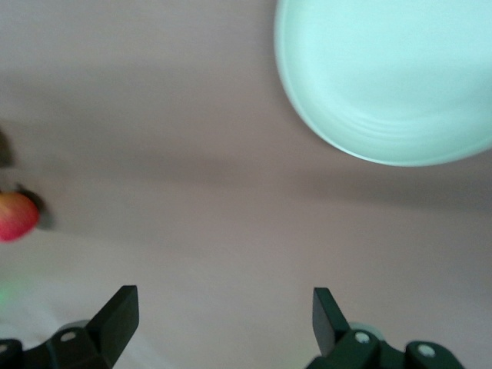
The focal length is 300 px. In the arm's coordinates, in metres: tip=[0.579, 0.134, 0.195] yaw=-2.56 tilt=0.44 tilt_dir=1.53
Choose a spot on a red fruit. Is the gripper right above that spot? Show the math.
Red fruit: pixel (19, 214)
Going straight down, the gripper lands at: (281, 164)
Gap right in the image ≈ -0.385 m
Gap up in the image ≈ -0.108 m
Image right, in the arm's axes = (cos(yaw), sin(yaw)) = (cos(-2.56), sin(-2.56)) = (-0.836, -0.549)
Image up, in the arm's axes = (-sin(yaw), cos(yaw)) = (0.549, -0.836)
Move = gap right * image right + gap up * image up = -0.385 * (-0.836, -0.549) + (-0.108) * (0.549, -0.836) = (0.263, 0.302) m
New position = tip + move = (0.579, 0.134) + (0.263, 0.302) = (0.842, 0.436) m
Distance to move = sqrt(0.263^2 + 0.302^2) = 0.400 m
Lined up (within 0.02 m)? 0.400 >= 0.02, so no
